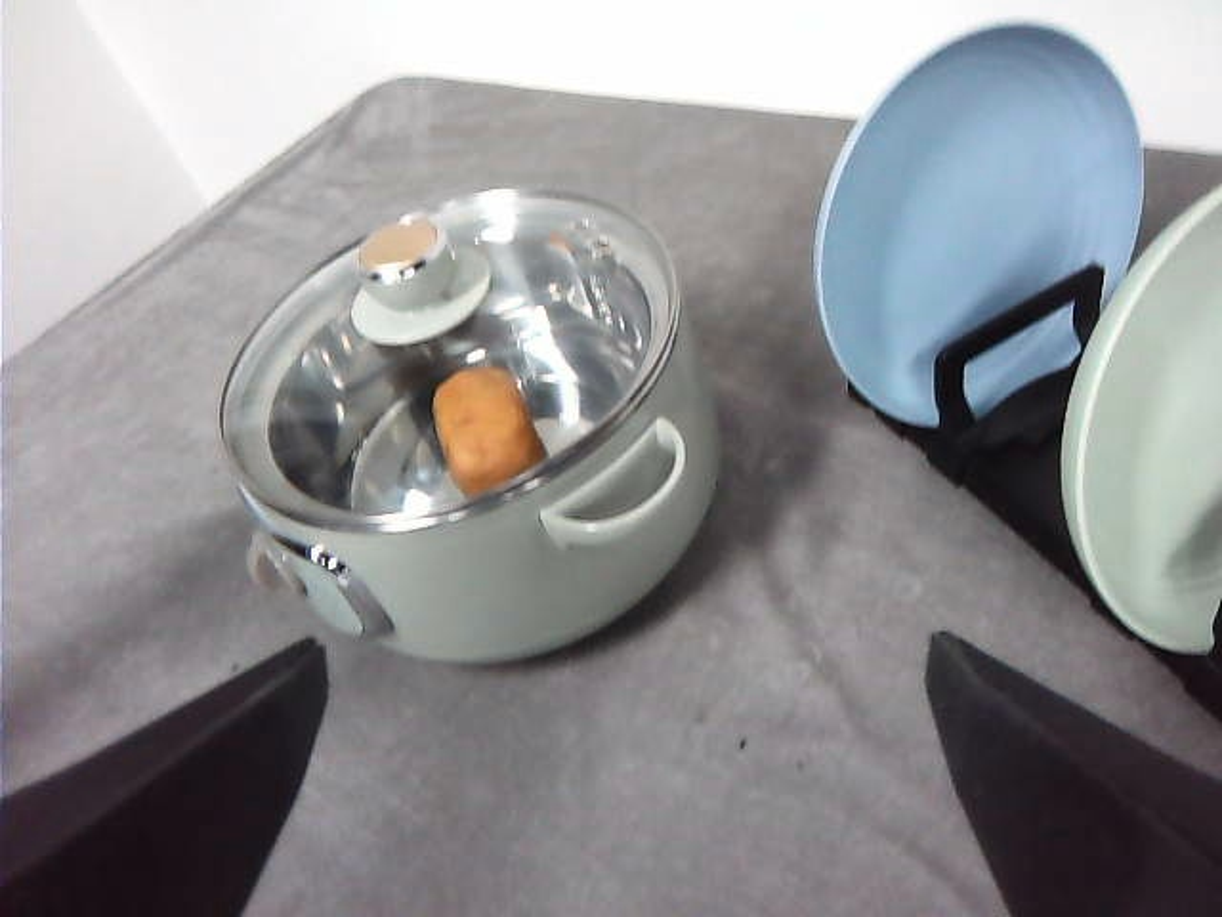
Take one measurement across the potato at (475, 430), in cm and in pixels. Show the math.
True size ≈ 4.9 cm
Edges: (442, 445), (528, 408)
Size in pixels = √((528 − 442)² + (445 − 408)²) = 94 px
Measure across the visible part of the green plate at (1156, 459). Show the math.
True size ≈ 15.4 cm
Edges: (1140, 255), (1140, 637)
Size in pixels = 637 − 255 = 382 px
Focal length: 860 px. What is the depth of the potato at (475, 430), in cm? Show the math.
Depth = focal length × true size ÷ size in pixels = 860 × 4.9 ÷ 94 = 44.8 cm
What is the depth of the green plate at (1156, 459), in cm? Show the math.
Depth = focal length × true size ÷ size in pixels = 860 × 15.4 ÷ 382 = 34.7 cm
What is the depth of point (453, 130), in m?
0.90
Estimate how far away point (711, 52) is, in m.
0.78
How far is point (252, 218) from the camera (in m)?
0.87
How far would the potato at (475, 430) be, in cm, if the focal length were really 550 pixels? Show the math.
Depth = focal length × true size ÷ size in pixels = 550 × 4.9 ÷ 94 = 28.7 cm
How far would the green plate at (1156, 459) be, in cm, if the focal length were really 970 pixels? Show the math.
Depth = focal length × true size ÷ size in pixels = 970 × 15.4 ÷ 382 = 39.1 cm
